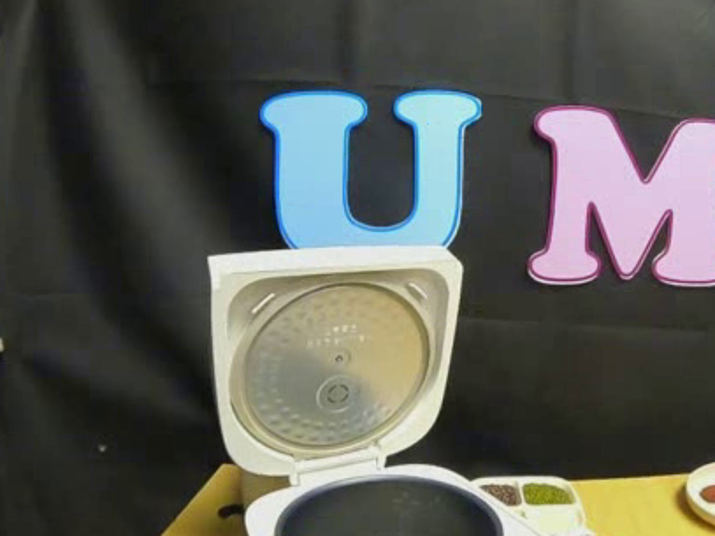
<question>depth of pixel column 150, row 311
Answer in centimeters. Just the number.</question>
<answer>87.1</answer>
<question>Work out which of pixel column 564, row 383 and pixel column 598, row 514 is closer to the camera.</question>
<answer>pixel column 598, row 514</answer>
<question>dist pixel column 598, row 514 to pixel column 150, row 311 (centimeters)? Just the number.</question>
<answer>76.9</answer>
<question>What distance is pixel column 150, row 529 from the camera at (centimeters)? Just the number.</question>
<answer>90.2</answer>
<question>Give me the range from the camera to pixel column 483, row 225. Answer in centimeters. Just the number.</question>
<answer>81.3</answer>
